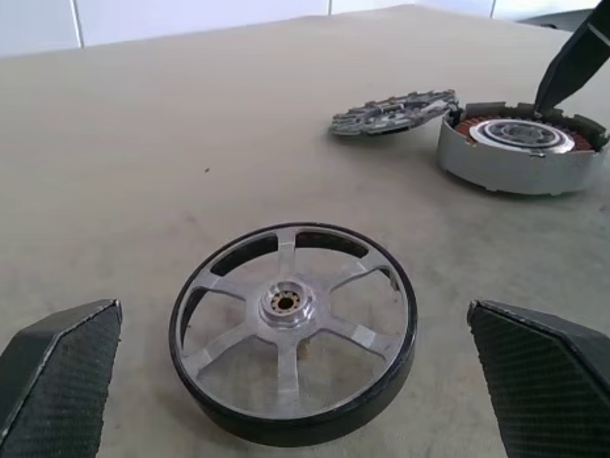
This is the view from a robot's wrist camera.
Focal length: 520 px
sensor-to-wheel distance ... 18 centimeters
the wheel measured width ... 8 centimeters
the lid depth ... 38 centimeters
